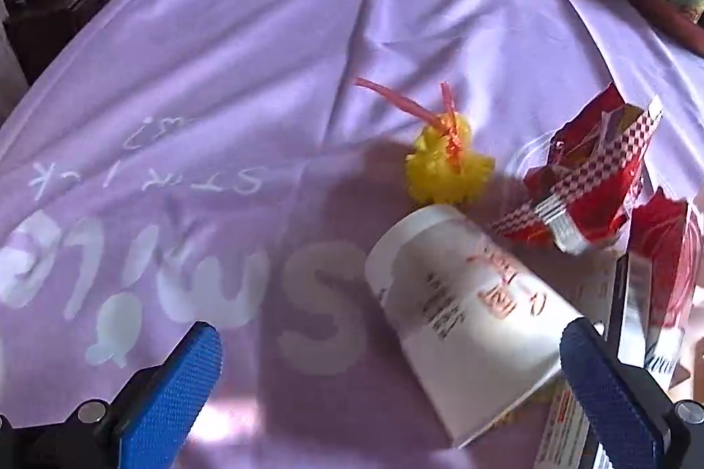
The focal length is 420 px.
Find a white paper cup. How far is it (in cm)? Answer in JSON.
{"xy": [478, 324], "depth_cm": 13.0}
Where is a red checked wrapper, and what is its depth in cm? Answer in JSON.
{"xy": [580, 196], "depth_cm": 14.5}
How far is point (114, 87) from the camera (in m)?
0.263
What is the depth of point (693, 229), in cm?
15.0
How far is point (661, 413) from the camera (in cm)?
6.3
